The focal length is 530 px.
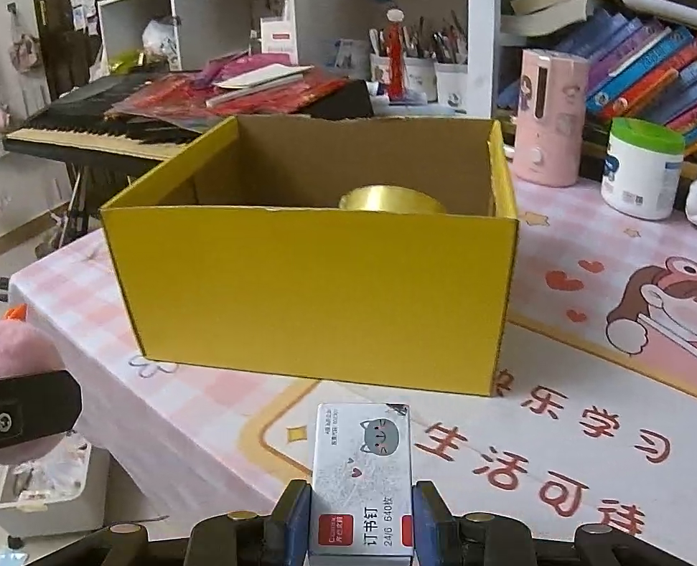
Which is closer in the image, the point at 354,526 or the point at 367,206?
the point at 354,526

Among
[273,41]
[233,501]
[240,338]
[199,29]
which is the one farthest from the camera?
[199,29]

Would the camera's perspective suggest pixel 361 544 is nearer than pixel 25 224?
Yes

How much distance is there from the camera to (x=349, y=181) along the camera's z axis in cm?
48.5

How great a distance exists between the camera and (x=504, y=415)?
30.5 centimetres

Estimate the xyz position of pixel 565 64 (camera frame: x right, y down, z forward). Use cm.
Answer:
(24.6, -26.2, 55.1)

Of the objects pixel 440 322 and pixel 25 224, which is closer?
pixel 440 322

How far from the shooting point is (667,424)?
289 mm

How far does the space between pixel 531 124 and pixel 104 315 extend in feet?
1.68

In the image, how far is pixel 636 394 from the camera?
31.5 centimetres

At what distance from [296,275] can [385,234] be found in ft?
0.18

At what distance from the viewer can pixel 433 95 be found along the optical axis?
37.86 inches

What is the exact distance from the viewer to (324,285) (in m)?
0.29

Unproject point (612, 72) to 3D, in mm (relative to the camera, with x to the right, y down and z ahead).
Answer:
(366, -312, 655)

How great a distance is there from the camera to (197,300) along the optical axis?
32.1 cm

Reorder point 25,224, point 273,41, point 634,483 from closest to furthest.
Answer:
point 634,483, point 273,41, point 25,224

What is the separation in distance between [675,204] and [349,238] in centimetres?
51.9

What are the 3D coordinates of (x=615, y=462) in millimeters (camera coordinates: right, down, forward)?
(155, 99, 268)

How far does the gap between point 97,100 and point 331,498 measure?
1.25 m

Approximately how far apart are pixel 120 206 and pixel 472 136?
28.7 cm

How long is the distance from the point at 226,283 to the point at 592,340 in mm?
261

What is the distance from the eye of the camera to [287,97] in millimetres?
798

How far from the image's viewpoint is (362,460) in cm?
14.2
